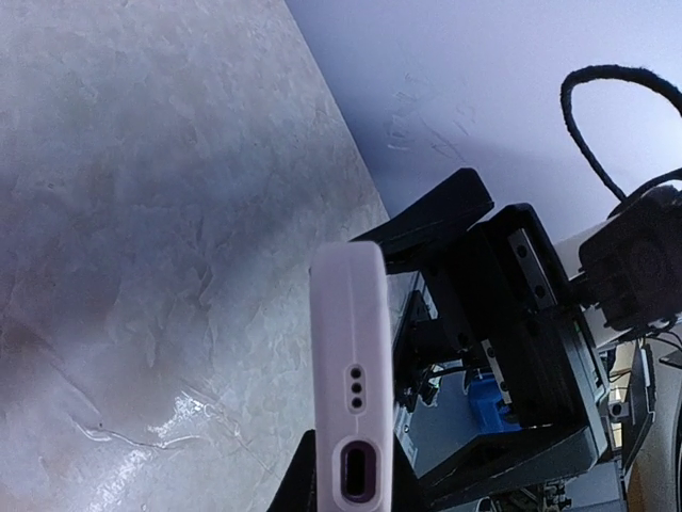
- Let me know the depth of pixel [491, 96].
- 51.9 centimetres
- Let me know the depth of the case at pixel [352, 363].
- 5.4 centimetres
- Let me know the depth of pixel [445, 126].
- 56.6 centimetres
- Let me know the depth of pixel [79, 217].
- 16.3 centimetres
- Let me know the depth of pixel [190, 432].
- 18.8 centimetres
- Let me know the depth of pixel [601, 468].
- 250.9 centimetres
